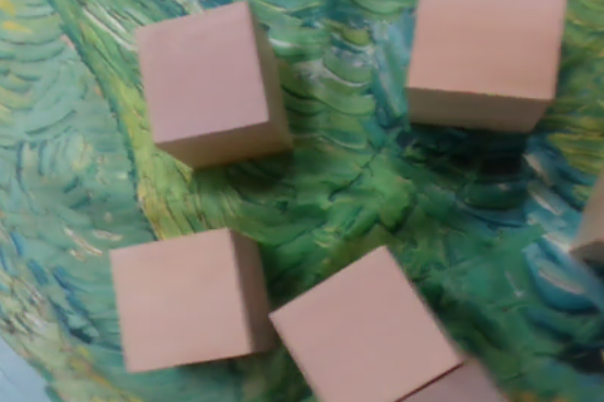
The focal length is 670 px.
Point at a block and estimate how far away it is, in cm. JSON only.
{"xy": [206, 54], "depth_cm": 31.6}
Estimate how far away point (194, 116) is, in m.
0.314
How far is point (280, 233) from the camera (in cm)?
35.6
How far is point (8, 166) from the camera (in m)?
0.398
